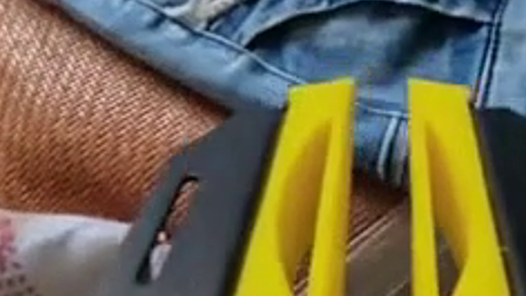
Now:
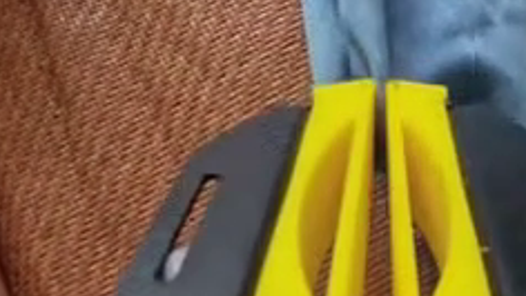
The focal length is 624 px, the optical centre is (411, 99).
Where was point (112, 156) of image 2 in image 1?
out of view
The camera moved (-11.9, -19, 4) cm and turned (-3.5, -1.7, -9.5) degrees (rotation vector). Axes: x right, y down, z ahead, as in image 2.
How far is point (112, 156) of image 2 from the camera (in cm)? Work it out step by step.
In image 1: out of view, so can't triangulate
Depth by eye ~ 25.5 cm
